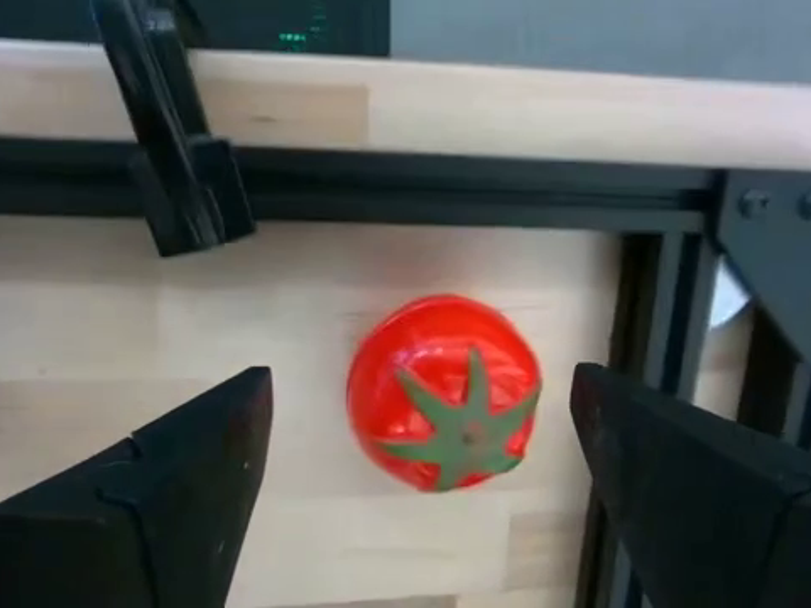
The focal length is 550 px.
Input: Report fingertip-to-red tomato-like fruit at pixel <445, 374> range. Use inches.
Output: 1.3 in
